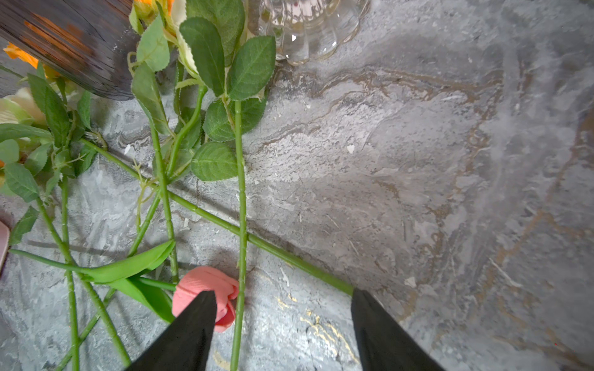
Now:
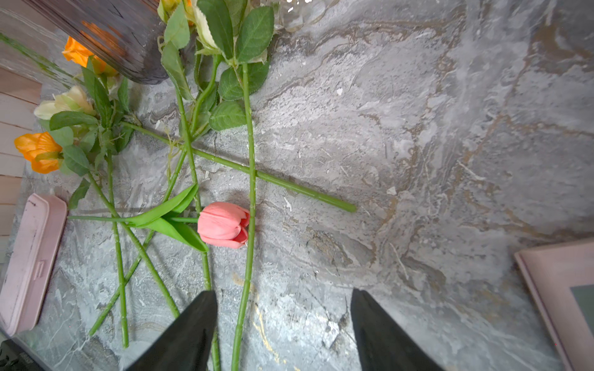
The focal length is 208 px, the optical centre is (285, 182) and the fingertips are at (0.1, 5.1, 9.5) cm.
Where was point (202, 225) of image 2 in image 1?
[178, 303]
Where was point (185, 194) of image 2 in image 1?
[159, 253]
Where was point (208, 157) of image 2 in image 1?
[188, 207]
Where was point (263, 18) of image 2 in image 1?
[262, 50]
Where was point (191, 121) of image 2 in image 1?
[168, 159]
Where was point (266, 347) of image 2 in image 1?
out of view
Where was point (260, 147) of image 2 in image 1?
[252, 200]
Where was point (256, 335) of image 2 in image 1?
out of view
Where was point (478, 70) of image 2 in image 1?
[517, 153]
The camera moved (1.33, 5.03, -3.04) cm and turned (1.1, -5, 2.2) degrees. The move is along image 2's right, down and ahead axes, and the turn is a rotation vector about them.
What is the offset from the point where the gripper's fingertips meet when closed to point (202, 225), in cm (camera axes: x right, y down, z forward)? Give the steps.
Same point in image 1: (178, 303)
Lens distortion: small
With the camera's turn undone = (178, 303) rotated by (-1.1, 5, -2.2) degrees = (204, 307)
Parallax in y = 307 − 225 = 82 px
Pixels from centre = 307 − 182 = 125 px
Depth = (focal length × move down − pixels from centre × move ahead) / parallax = (208 × 5.03 − 125 × (-3.04)) / 82 = (1046.24 − (-380)) / 82 = 1426.24 / 82 = 17.4 cm
Right of the camera ≈ -7.0 cm
Down from the camera ≈ 3.3 cm
Offset = (right, down, depth) − fingertips = (-7.0, 3.3, 17.4) − (0.1, 5.1, 9.5) = (-7.1, -1.8, 7.9) cm
Is that point where the fingertips would close? no
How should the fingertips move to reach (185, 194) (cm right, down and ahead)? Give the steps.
Same point in image 1: (159, 253)
Lens distortion: small
With the camera's turn undone = (159, 253) rotated by (-1.1, 5, -2.2) degrees = (185, 258)
Parallax in y = 258 − 194 = 64 px
Pixels from centre = 258 − 182 = 76 px
Depth = (focal length × move down − pixels from centre × move ahead) / parallax = (208 × 5.03 − 76 × (-3.04)) / 64 = (1046.24 − (-231.04)) / 64 = 1277.28 / 64 = 20.0 cm
Right of the camera = (x − centre x) × depth / focal length = (185 − 285) × 20.0 / 208 = -9.6 cm
Down from the camera = (y − centre y) × depth / focal length = (194 − 182) × 20.0 / 208 = 1.2 cm
Offset = (right, down, depth) − fingertips = (-9.6, 1.2, 20.0) − (0.1, 5.1, 9.5) = (-9.7, -3.9, 10.5) cm
Is that point where the fingertips would close? no
